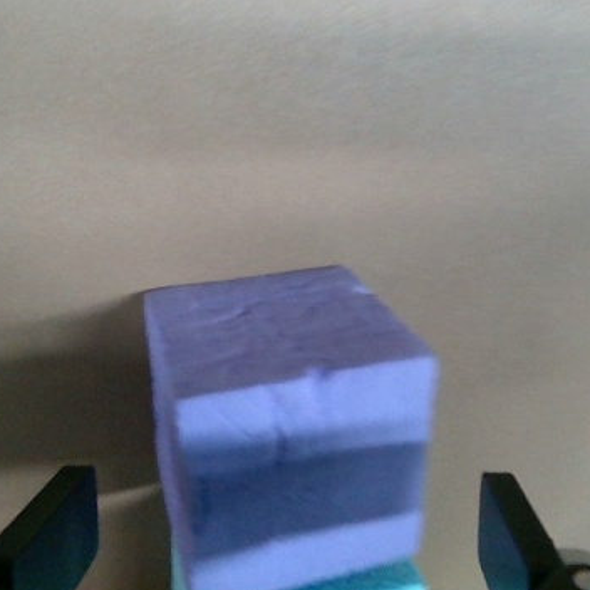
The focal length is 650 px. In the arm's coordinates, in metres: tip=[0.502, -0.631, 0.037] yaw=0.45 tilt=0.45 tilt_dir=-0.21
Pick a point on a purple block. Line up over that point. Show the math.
Purple block: at (294, 386)
Spot straight below the gripper: (289, 505)
Offset right in the image ≈ -0.002 m
Offset up in the image ≈ 0.044 m
Image right, in the arm's axes = (cos(yaw), sin(yaw)) = (cos(0.45), sin(0.45)) = (0.900, 0.435)
Image up, in the arm's axes = (-sin(yaw), cos(yaw)) = (-0.435, 0.900)
Move = offset right × image right + offset up × image up = -0.002 × (0.900, 0.435) + 0.044 × (-0.435, 0.900) = (-0.021, 0.039) m
Goal = tip + move = (0.502, -0.631) + (-0.021, 0.039) = (0.481, -0.592) m
Distance to move = √((-0.021)² + 0.039²) = 0.044 m
Lined up already (within 0.02 m)? 0.044 ≥ 0.02, so no
